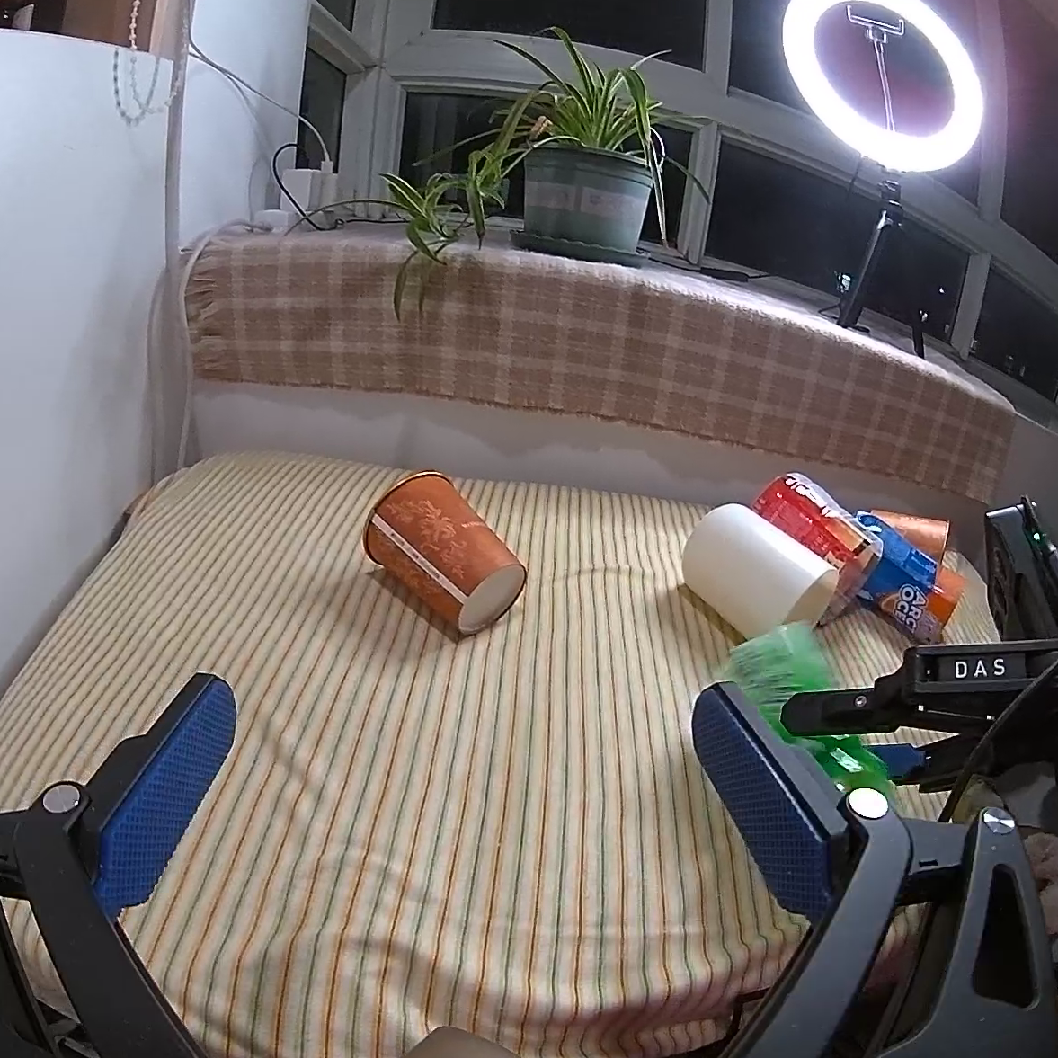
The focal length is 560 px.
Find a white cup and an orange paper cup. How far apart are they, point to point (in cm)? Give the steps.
White cup: pixel (758, 570), depth: about 30.8 cm
Orange paper cup: pixel (444, 564), depth: about 30.5 cm
Difference in the image plane: about 19.4 cm
Depth difference = 30.8 - 30.5 = 0.3 cm
Total distance = sqrt(difference in the image plane^2 + depth difference^2) = sqrt(19.4^2 + 0.3^2) = 19.4 cm
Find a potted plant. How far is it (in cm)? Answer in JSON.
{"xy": [582, 182], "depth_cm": 45.2}
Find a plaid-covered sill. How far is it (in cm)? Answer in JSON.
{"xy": [592, 353], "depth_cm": 45.0}
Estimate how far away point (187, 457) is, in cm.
51.3
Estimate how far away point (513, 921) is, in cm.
18.0
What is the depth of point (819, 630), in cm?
34.8
